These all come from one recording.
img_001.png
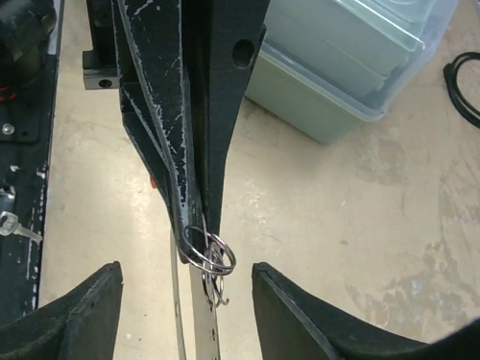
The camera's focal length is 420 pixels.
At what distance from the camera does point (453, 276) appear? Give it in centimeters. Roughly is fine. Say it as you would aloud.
fifty-eight centimetres
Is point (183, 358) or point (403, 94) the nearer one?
point (183, 358)
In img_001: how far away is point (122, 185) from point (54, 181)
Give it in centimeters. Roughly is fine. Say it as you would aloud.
eight centimetres
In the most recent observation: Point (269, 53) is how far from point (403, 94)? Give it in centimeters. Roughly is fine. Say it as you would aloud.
twenty-nine centimetres
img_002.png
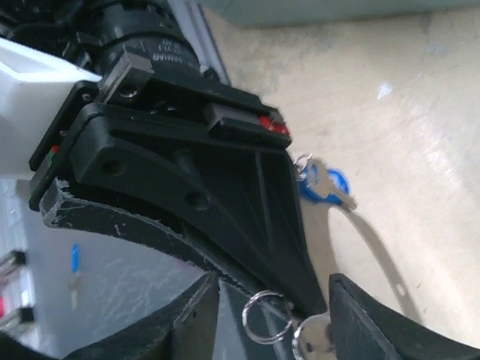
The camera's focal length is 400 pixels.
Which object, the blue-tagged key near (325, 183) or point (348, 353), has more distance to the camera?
the blue-tagged key near (325, 183)
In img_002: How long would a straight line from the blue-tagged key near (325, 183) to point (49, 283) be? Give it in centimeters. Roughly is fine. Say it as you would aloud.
sixty-four centimetres
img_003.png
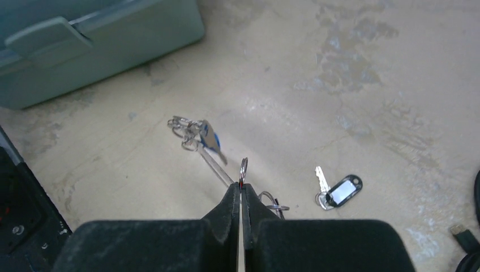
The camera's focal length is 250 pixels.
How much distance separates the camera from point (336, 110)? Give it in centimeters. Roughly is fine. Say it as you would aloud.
thirty-three centimetres
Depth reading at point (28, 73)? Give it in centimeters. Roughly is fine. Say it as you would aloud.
thirty-eight centimetres
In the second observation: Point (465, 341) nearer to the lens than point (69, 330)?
yes
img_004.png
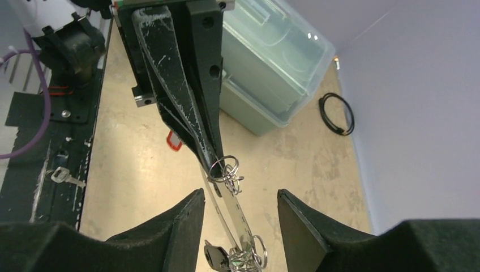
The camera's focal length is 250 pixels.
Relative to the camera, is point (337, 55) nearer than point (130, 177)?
no
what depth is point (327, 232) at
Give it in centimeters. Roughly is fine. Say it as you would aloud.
seven centimetres
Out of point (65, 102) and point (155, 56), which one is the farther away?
point (65, 102)
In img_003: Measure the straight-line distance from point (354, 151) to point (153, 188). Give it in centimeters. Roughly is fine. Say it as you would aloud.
twenty-eight centimetres
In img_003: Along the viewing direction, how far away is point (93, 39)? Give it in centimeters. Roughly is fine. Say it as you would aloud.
thirty-six centimetres
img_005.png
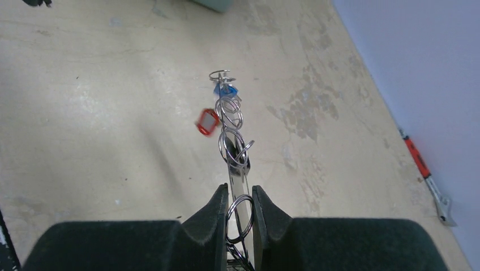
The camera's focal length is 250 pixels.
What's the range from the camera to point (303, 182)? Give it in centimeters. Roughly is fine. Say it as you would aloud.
forty-two centimetres
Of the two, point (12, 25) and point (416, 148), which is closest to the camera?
point (12, 25)
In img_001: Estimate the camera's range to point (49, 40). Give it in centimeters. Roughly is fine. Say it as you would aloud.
fifty-three centimetres
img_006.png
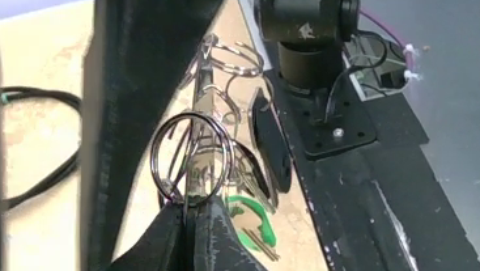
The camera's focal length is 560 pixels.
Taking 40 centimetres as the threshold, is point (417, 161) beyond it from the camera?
yes
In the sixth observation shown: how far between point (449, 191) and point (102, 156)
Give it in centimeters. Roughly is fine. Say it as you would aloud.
forty-three centimetres
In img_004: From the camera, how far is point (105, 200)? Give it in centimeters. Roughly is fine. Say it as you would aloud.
forty-four centimetres
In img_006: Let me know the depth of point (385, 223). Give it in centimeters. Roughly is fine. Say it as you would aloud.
forty-seven centimetres
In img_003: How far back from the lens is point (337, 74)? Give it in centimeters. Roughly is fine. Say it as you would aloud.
thirty-five centimetres
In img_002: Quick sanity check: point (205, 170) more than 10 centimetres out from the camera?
yes
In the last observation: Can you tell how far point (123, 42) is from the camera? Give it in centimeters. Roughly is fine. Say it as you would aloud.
nine centimetres
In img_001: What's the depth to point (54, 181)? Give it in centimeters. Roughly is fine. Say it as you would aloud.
forty-seven centimetres
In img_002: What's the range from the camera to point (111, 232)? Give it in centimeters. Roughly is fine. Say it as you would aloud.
seventeen centimetres
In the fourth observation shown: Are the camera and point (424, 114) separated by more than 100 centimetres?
no
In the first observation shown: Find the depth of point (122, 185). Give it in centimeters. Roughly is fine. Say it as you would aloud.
forty-nine centimetres
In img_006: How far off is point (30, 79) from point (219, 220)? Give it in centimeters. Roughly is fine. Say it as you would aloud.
fifty-eight centimetres
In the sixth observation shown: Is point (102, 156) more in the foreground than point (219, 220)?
yes
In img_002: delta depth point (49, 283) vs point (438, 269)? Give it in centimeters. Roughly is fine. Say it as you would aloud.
thirty-four centimetres
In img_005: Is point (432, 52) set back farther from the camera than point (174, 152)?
yes
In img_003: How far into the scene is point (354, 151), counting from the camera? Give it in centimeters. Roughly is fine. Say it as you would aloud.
thirty-one centimetres
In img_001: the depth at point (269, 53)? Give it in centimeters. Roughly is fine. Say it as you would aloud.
forty-eight centimetres
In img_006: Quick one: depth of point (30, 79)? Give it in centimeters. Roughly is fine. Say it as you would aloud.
sixty-five centimetres
